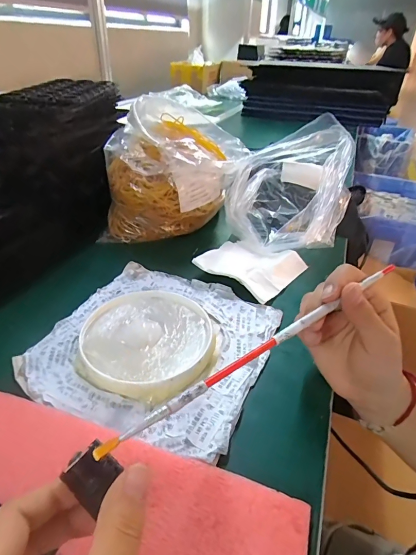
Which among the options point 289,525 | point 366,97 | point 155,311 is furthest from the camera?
point 366,97

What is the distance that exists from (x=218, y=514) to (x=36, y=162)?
1.350ft

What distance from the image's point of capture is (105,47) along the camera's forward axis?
1272mm

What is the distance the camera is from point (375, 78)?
1128mm

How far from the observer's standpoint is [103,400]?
27.9 centimetres

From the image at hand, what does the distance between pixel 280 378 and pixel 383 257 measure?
1.154 metres

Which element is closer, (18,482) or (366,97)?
(18,482)

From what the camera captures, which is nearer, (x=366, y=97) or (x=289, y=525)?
(x=289, y=525)

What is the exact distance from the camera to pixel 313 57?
172.9cm

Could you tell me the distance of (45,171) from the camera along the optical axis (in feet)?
1.404

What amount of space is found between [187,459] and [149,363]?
90mm

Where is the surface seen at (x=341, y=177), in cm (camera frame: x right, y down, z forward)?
(17.7, -13.2, 45.8)

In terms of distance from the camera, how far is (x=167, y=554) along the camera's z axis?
192mm

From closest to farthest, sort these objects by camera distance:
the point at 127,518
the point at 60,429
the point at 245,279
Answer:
the point at 127,518, the point at 60,429, the point at 245,279

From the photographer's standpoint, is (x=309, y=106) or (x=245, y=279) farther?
(x=309, y=106)

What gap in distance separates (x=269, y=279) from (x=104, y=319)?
19.3 cm

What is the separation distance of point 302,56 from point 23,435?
6.586 ft

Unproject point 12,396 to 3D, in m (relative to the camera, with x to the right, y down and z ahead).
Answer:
(-0.152, 0.093, 0.268)

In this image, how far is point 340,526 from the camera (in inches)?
18.15

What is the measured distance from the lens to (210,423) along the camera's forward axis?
0.867ft

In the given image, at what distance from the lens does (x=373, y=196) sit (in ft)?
5.198

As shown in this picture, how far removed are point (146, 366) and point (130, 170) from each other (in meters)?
0.259

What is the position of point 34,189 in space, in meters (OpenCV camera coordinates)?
(-0.211, -0.107, 0.420)
